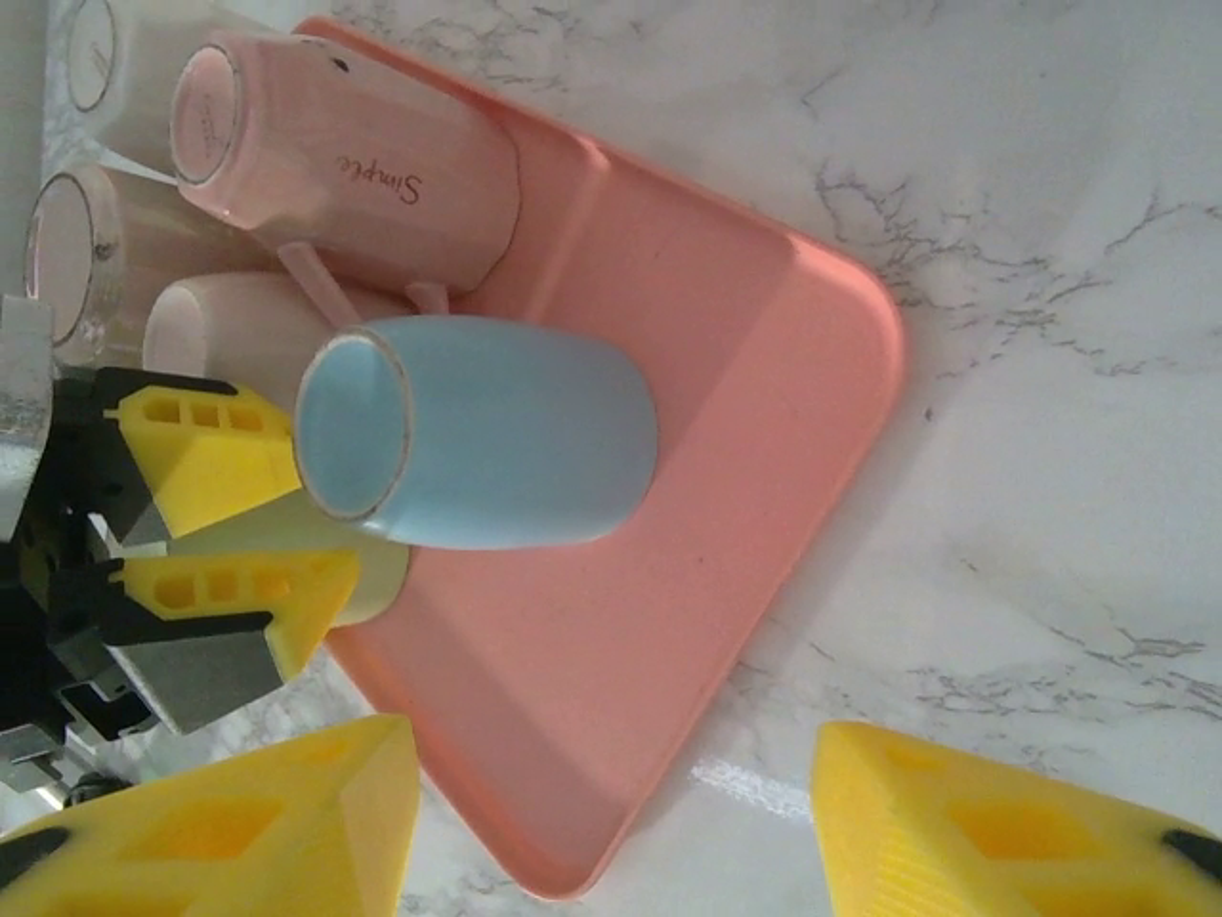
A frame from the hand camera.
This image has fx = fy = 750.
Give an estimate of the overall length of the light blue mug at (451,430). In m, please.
0.120 m or so.
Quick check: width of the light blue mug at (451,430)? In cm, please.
7.1 cm or so.
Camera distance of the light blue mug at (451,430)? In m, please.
The depth is 0.208 m.
